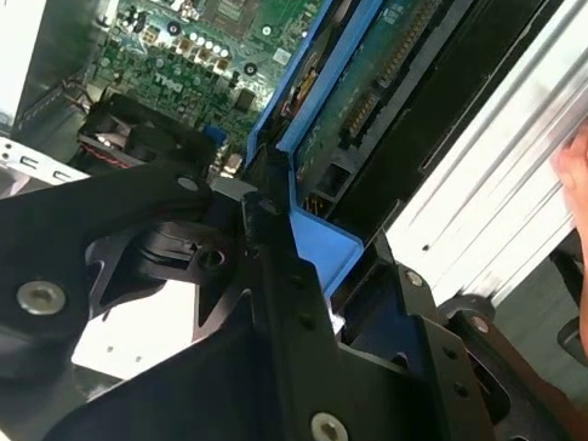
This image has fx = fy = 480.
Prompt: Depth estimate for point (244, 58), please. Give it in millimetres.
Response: about 435mm

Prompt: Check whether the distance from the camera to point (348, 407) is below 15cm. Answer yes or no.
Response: yes

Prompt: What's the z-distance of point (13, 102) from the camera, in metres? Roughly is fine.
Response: about 0.31m

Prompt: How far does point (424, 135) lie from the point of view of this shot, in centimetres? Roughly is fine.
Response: about 12cm

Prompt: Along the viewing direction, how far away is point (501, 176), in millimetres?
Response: about 529mm

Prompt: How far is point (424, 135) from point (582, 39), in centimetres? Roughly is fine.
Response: about 44cm

